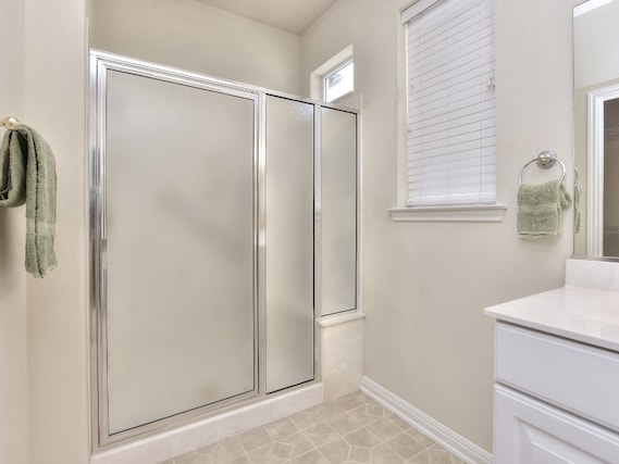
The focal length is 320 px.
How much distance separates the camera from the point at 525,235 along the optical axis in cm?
122

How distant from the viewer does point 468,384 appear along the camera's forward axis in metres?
1.52

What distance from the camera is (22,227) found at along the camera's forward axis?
1223 mm

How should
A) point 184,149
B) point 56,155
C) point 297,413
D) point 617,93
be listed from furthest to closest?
point 297,413 → point 184,149 → point 56,155 → point 617,93

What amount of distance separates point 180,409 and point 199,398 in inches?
3.9

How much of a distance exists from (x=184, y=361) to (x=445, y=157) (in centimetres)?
172

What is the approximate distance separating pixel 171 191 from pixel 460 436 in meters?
1.86

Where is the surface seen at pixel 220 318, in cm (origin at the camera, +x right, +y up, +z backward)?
(-48, -47, -175)

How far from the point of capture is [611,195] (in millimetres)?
1087

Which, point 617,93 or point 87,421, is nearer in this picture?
point 617,93

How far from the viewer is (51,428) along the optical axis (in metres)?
1.32

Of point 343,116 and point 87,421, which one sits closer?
point 87,421

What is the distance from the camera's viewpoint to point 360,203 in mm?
2173

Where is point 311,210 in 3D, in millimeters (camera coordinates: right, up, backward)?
(18, 136, -2011)

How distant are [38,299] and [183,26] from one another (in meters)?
2.08

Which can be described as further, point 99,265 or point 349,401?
point 349,401

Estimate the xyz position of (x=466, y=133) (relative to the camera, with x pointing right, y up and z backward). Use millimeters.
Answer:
(786, 495, -1574)

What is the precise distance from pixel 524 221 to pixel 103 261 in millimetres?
1776

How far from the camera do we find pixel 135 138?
1.51 metres

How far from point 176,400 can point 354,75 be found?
2225 millimetres

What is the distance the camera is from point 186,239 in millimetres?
1645

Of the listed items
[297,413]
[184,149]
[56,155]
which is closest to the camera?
[56,155]

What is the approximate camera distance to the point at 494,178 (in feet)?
4.81
